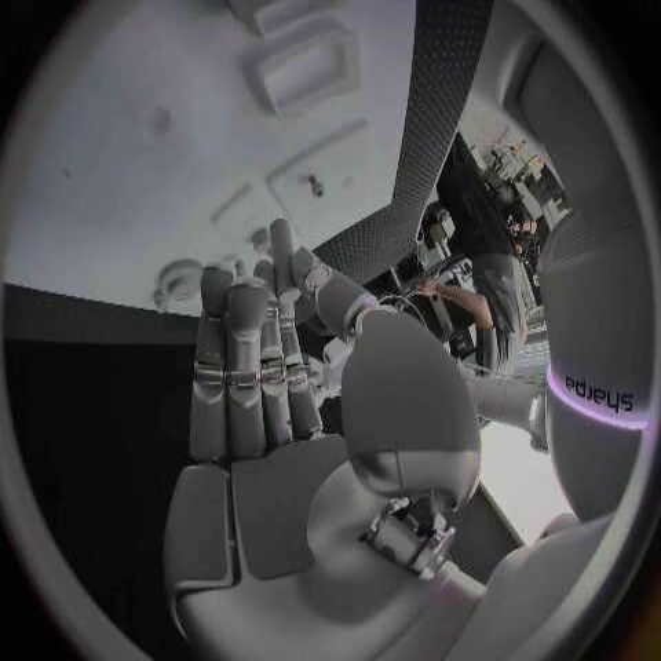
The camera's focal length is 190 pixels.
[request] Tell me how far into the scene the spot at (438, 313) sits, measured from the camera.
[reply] 108.8 centimetres
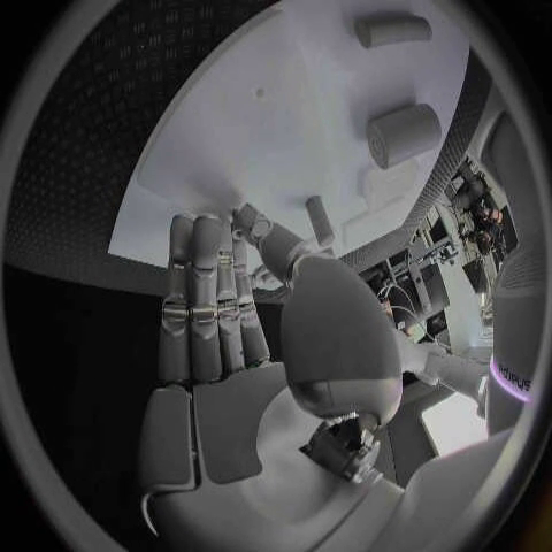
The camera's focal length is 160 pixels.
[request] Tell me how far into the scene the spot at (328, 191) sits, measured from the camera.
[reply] 14.8 centimetres
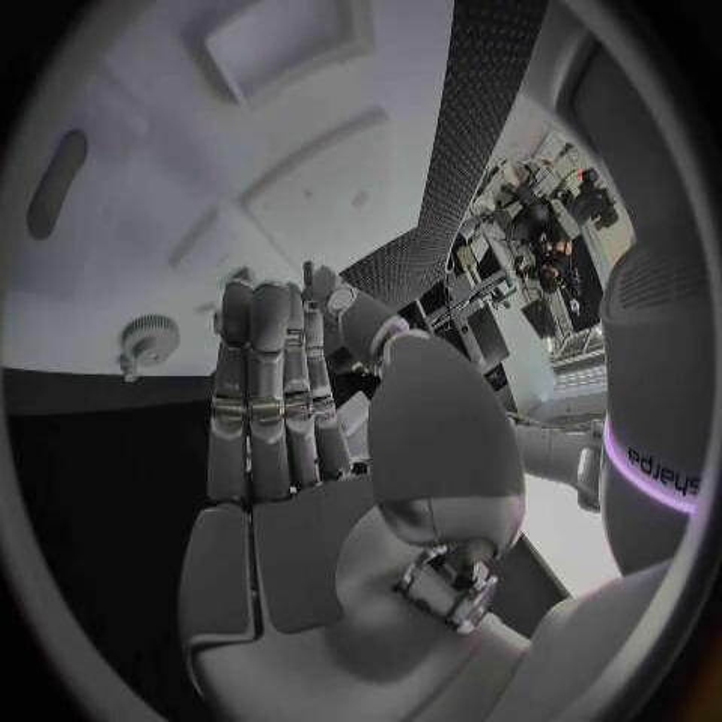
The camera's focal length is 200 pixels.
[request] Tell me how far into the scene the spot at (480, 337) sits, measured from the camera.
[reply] 114.9 centimetres
